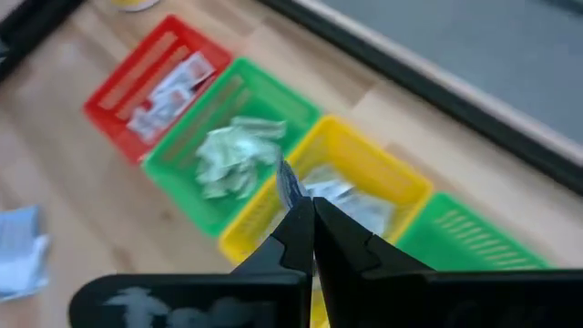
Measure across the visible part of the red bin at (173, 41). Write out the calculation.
Actual size ≈ 15.3 cm
Opposite edges: (108, 137), (201, 35)
Size in the image = √((201 - 108)² + (137 - 35)²) = 138 px
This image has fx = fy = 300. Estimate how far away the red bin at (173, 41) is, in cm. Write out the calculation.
Distance = focal length × actual size / size in the image = 300 × 15.3 / 138 = 33.3 cm
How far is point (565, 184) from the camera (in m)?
0.26
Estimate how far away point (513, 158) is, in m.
0.28
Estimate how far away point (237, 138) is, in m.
0.33
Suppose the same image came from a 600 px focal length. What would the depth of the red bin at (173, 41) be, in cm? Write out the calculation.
Distance = focal length × actual size / size in the image = 600 × 15.3 / 138 = 66.5 cm
